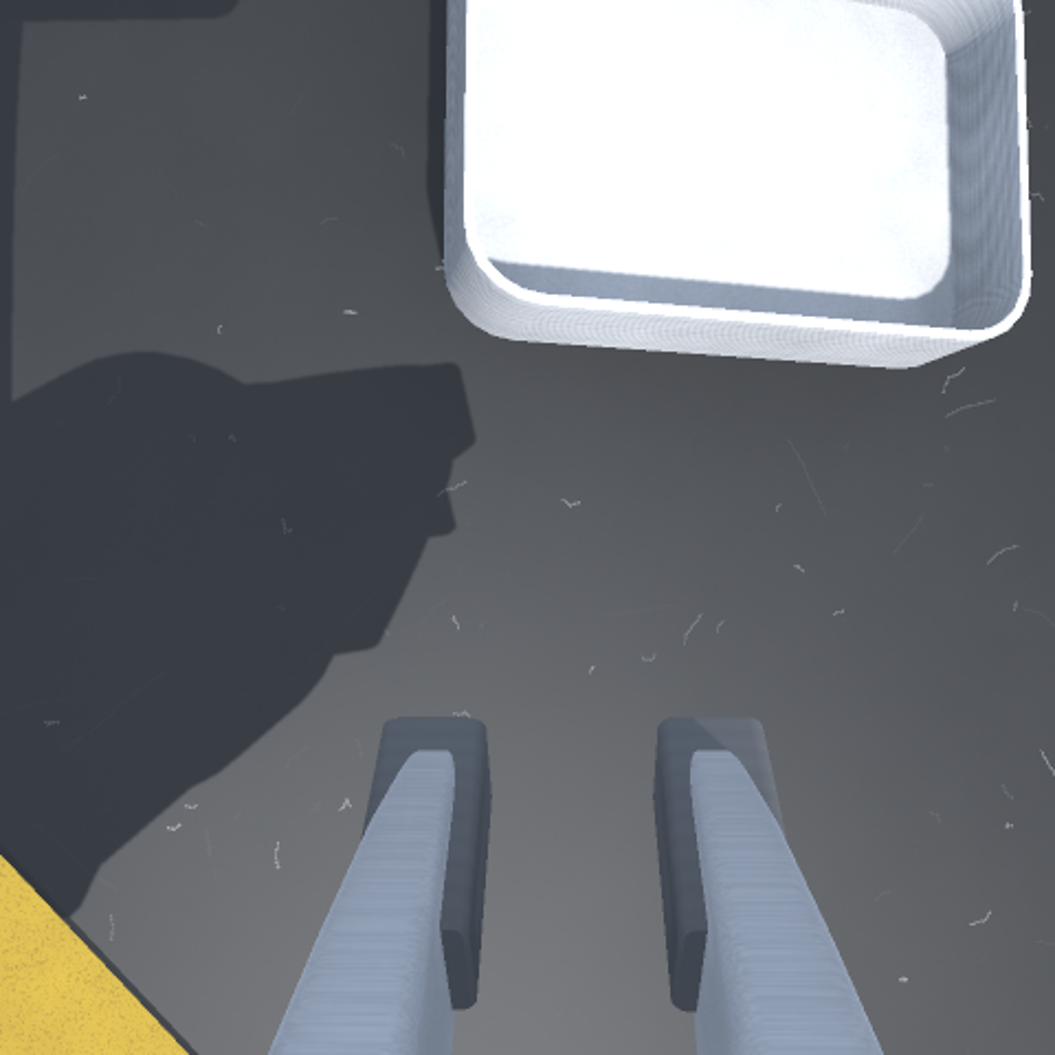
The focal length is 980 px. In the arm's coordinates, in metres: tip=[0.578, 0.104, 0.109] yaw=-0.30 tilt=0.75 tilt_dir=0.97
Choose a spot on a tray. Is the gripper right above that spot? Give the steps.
Tray: pixel (739, 174)
Spot straight below the gripper: (441, 685)
Error right in the picture ≈ 0.071 m
Error up in the picture ≈ 0.119 m
Picture right, in the arm's axes = (cos(yaw), sin(yaw)) = (cos(-0.30), sin(-0.30)) = (0.955, -0.296)
Picture up, in the arm's axes = (-sin(yaw), cos(yaw)) = (0.296, 0.955)
Move = error right · picture right + error up · picture up = 0.071 · (0.955, -0.296) + 0.119 · (0.296, 0.955) = (0.103, 0.093) m
Goal = tip + move = (0.578, 0.104) + (0.103, 0.093) = (0.681, 0.197) m
Distance to move = √(0.103² + 0.093²) = 0.139 m
Lined up (within 0.02 m)? 0.139 ≥ 0.02, so no
